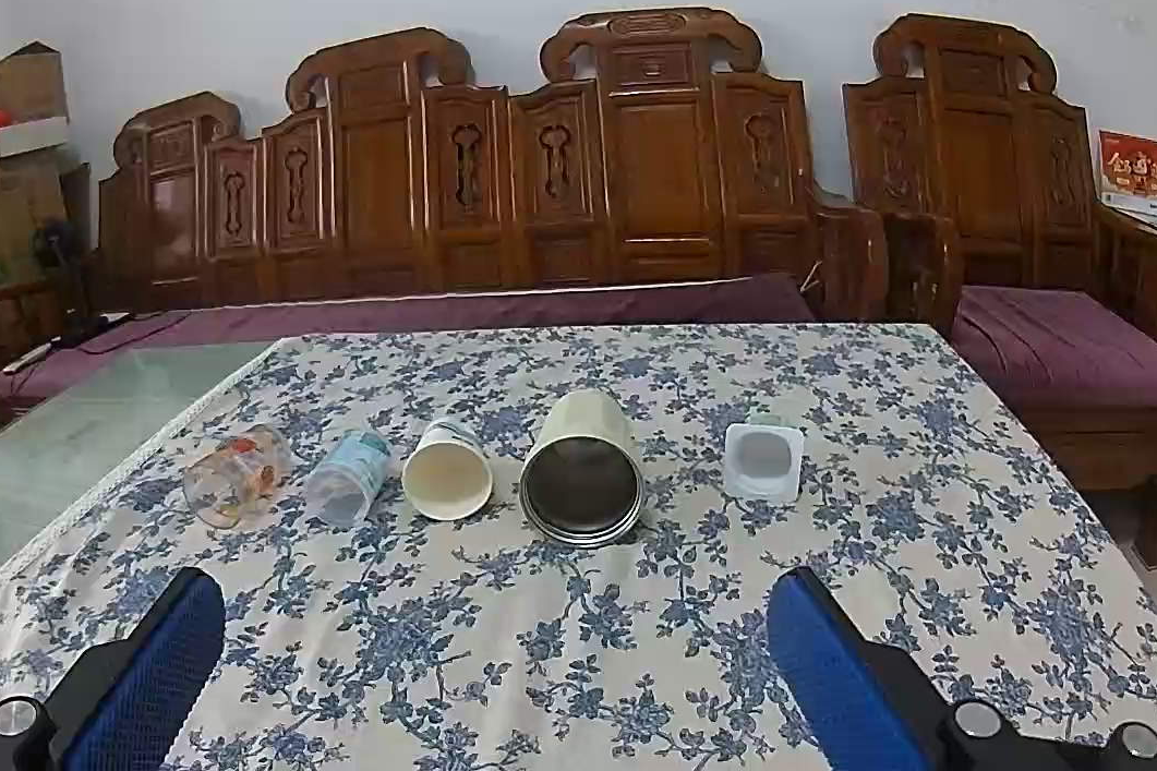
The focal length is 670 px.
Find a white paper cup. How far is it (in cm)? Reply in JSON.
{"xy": [447, 479], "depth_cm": 53.9}
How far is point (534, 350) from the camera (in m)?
0.873
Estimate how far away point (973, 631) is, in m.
0.333
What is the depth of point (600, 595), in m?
0.436
